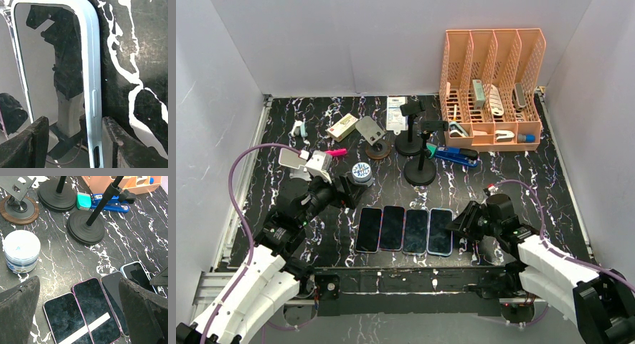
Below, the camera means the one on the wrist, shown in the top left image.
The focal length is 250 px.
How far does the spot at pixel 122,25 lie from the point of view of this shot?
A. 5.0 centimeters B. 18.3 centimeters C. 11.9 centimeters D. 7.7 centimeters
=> C
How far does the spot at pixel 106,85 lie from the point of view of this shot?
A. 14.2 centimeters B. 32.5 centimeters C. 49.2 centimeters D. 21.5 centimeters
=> A
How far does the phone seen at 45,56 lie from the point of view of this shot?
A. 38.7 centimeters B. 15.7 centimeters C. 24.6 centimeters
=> B
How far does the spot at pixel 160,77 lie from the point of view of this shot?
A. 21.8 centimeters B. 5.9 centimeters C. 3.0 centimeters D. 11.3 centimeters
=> D
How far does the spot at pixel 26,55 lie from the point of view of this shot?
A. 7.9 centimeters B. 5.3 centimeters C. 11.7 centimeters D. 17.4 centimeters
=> D
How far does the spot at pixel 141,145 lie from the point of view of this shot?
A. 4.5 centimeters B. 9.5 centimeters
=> B
